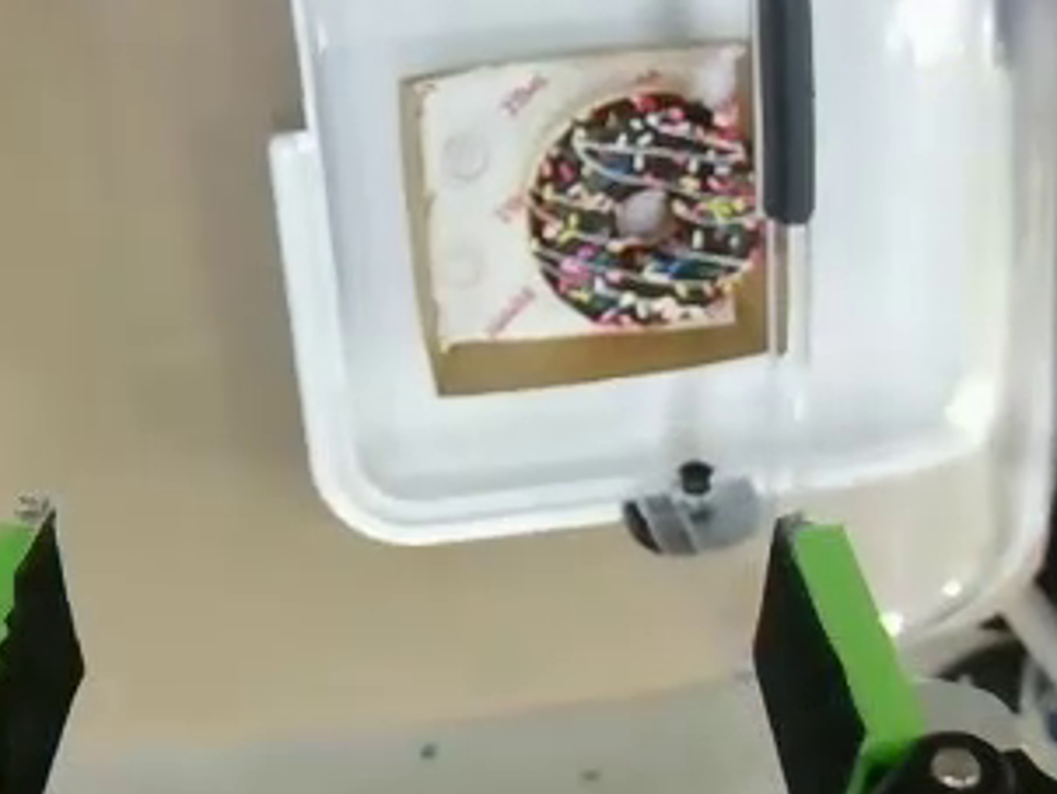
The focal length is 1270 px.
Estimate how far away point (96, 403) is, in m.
0.529
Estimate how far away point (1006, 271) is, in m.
0.502
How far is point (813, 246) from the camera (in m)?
0.507
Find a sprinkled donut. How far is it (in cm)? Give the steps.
Location: (642, 194)
Endpoints: (635, 96), (653, 327)
Span in pixels = sqrt((653 - 635)**2 + (327 - 96)**2) = 232 px
Physical span ~ 8.9 cm
Depth = focal length * physical span / span in pixels = 1270 * 8.9 / 232 = 48.7 cm
